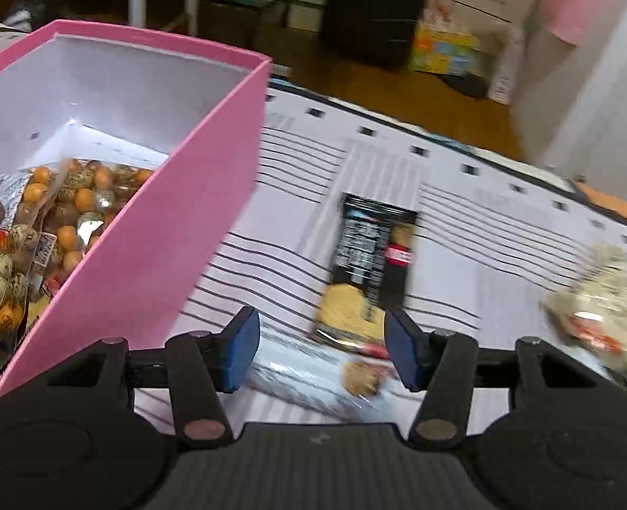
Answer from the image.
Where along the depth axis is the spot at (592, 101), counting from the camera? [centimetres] The depth is 89.1 cm.
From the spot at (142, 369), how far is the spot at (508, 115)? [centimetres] About 163.7 cm.
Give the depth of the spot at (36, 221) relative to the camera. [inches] Estimated at 7.4 in.
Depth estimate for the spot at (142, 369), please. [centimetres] I'd estimate 8.9 cm.
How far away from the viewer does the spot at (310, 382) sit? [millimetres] The spot at (310, 382) sits about 192 mm away.
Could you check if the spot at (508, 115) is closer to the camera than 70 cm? nope
